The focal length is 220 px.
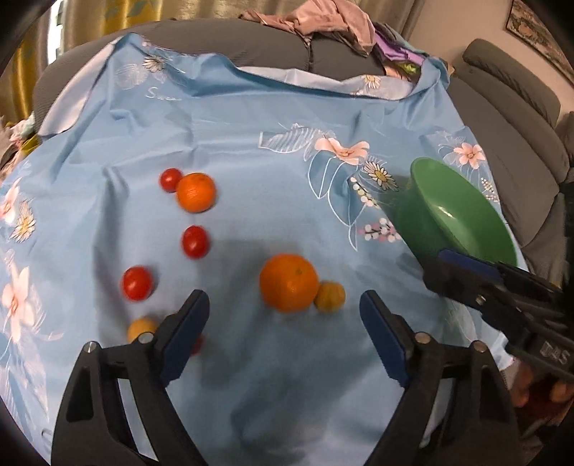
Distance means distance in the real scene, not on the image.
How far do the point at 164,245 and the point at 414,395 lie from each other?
207 millimetres

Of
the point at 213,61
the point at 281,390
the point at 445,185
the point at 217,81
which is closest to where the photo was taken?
the point at 281,390

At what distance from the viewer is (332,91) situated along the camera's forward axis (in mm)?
485

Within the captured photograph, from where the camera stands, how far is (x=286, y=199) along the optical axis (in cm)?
24.6

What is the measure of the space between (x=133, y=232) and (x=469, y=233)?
460 mm

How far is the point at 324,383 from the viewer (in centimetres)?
13.2

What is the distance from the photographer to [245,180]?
248 millimetres

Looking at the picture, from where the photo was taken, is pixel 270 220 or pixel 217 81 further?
pixel 217 81

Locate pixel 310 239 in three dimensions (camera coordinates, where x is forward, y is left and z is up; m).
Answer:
(0.220, -0.023, -0.005)

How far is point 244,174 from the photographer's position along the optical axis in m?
0.252

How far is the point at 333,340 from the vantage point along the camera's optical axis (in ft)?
0.525

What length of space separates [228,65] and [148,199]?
0.366 meters

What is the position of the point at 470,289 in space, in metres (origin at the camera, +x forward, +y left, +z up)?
(0.081, -0.094, -0.028)

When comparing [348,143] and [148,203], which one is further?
[348,143]

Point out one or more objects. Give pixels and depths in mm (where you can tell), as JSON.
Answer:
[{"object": "green bowl", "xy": [462, 212], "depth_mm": 277}, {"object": "grey sofa", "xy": [509, 107]}, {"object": "blue flowered cloth", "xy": [250, 143], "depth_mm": 256}]

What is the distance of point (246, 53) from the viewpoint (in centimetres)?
38.0

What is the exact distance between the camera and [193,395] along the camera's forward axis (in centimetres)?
11.4

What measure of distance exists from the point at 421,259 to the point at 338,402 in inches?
6.29
